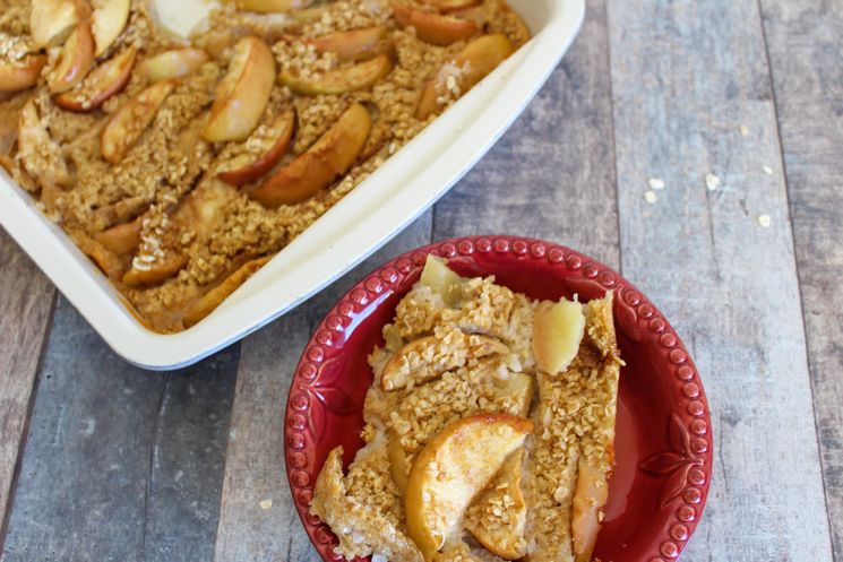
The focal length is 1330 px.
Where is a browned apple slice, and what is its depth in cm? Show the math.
Pixel: (318, 162)
Opposite edges: (265, 206), (370, 118)
Apparent size = sqrt((370 - 265)^2 + (206 - 118)^2) = 137 px
Actual size ≈ 6.0 cm
Depth = focal length * actual size / apparent size = 1330 * 6.0 / 137 = 58.2 cm
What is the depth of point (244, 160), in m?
0.58
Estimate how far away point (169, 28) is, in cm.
62.8
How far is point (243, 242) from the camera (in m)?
0.58
